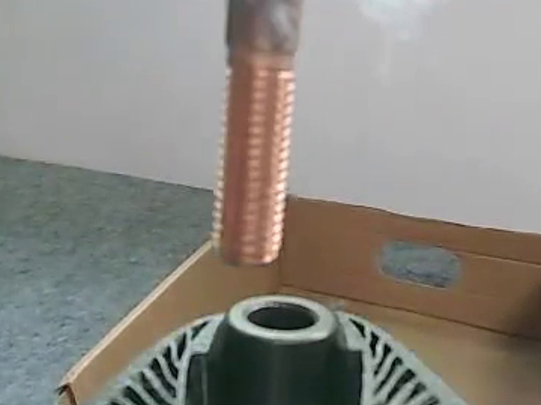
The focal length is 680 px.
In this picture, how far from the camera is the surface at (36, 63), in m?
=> Somewhere near 0.582 m.
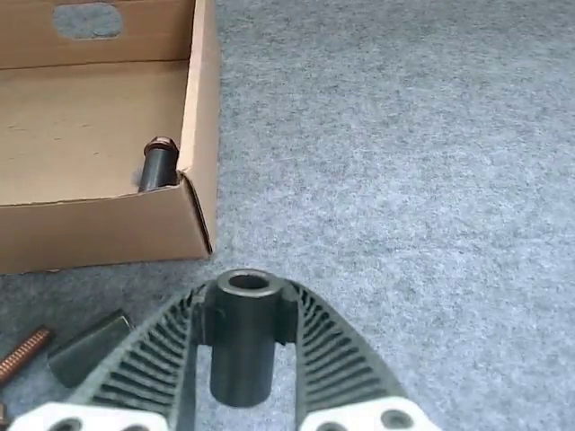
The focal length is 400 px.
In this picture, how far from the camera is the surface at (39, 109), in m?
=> Somewhere near 0.280 m.
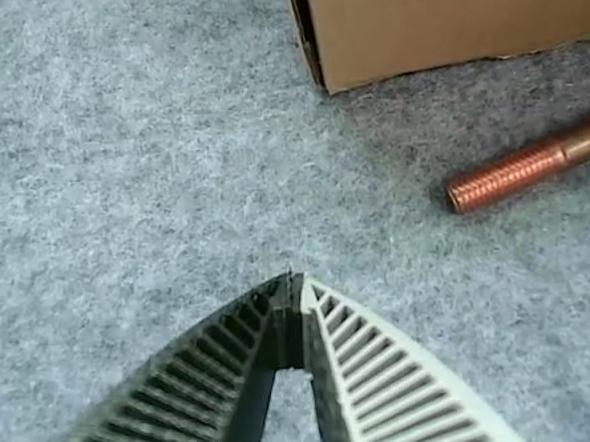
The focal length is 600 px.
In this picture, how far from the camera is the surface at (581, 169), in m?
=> Somewhere near 0.151 m.
